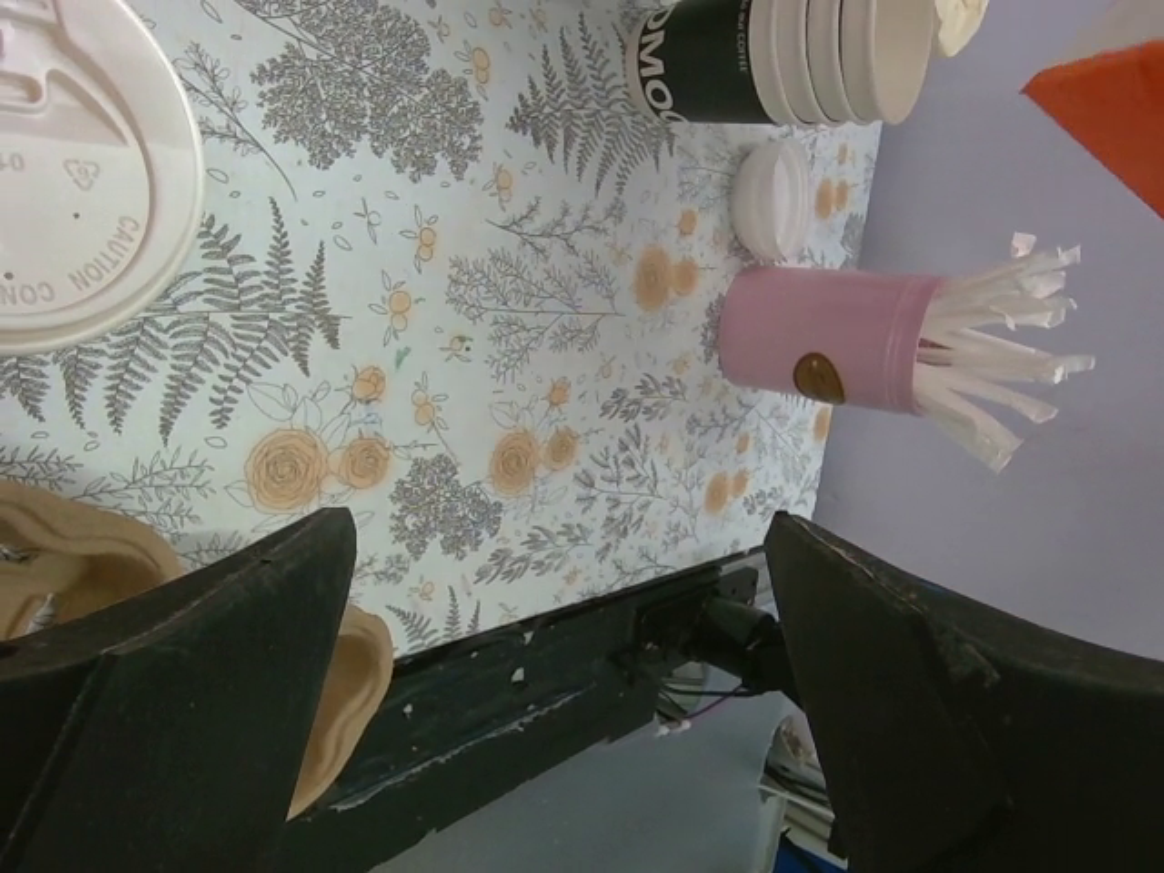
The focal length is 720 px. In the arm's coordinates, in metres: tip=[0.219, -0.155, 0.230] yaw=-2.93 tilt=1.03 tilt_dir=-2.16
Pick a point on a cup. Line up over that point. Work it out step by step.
Cup: at (822, 335)
Going straight down, the gripper lands at: (158, 405)
Error right in the image ≈ 0.421 m
Error up in the image ≈ 0.006 m
Image right, in the arm's axes = (cos(yaw), sin(yaw)) = (cos(-2.93), sin(-2.93)) = (-0.978, -0.210)
Image up, in the arm's axes = (-sin(yaw), cos(yaw)) = (0.210, -0.978)
Move = error right × image right + error up × image up = 0.421 × (-0.978, -0.210) + 0.006 × (0.210, -0.978) = (-0.410, -0.094) m
Goal = tip + move = (0.219, -0.155) + (-0.410, -0.094) = (-0.191, -0.249) m
Distance to move = √((-0.410)² + (-0.094)²) = 0.421 m
Already lined up (within 0.02 m)? 0.421 ≥ 0.02, so no
